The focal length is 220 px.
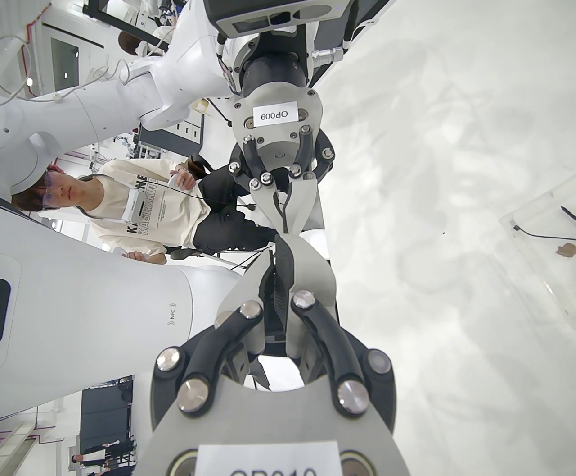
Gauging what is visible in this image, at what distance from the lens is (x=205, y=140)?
9.418ft

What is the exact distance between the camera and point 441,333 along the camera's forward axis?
0.216 metres

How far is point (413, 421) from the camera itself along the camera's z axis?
0.734 feet

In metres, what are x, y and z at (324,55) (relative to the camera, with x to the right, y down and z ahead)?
(0.043, -0.177, 0.196)

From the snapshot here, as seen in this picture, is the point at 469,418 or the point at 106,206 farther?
the point at 106,206

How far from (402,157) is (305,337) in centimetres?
27.8

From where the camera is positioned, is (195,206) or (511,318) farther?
(195,206)

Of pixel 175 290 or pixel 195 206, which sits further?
pixel 195 206

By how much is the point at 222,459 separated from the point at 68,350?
0.339m

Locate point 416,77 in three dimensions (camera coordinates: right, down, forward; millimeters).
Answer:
(179, -212, 260)

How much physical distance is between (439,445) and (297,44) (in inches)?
15.53

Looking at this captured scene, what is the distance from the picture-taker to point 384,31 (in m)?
0.302

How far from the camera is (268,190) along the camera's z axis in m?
0.163

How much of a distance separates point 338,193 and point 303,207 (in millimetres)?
220

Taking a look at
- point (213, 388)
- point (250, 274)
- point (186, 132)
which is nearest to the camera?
point (213, 388)

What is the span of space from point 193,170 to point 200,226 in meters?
0.277

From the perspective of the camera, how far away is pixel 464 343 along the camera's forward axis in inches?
7.84

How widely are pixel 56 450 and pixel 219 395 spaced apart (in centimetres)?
480.9

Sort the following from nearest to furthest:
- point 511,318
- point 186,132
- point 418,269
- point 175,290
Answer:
point 511,318
point 418,269
point 175,290
point 186,132

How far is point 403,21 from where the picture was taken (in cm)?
27.6

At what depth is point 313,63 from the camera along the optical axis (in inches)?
7.70

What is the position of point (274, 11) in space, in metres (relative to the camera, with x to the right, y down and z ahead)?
(-0.002, -0.094, 0.081)

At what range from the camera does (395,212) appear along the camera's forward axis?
269 mm
